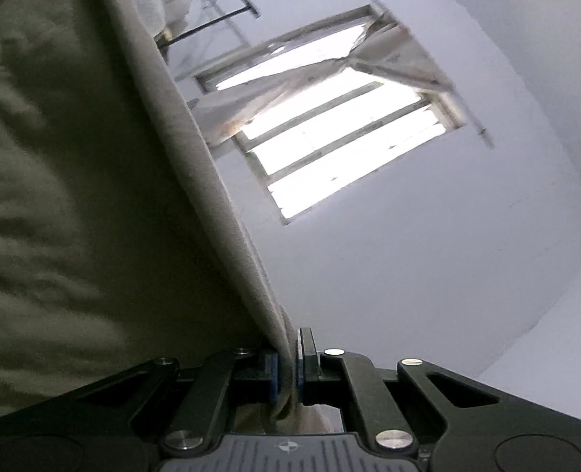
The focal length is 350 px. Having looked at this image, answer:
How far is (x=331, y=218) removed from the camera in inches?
64.41

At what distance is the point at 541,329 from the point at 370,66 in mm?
1617

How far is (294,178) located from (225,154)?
36.5cm

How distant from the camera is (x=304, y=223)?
1.628 metres

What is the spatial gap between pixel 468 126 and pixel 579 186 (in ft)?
2.952

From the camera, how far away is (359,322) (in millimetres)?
1561

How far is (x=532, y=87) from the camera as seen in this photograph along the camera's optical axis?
5.715 ft

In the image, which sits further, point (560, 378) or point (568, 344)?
point (568, 344)

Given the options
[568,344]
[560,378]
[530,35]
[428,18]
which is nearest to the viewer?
[560,378]

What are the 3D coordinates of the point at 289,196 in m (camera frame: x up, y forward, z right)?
(0.195, 1.770, -0.005)

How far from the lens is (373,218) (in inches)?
64.66

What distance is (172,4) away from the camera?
1.581 m

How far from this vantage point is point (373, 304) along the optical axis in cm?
157.9

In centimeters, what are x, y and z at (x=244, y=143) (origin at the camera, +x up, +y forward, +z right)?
(45.3, 171.5, -22.2)

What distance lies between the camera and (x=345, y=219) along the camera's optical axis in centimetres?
163.7

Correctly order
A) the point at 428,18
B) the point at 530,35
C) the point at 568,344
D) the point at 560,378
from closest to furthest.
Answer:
the point at 560,378 < the point at 568,344 < the point at 530,35 < the point at 428,18

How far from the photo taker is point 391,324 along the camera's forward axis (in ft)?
5.134

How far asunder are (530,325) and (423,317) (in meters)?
0.689

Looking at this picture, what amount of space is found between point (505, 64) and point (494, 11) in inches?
14.08

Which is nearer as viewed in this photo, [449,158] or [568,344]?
[568,344]

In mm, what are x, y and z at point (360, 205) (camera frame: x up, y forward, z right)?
(145, 1650, 325)

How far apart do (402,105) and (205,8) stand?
127.5cm

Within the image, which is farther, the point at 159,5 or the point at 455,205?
the point at 455,205
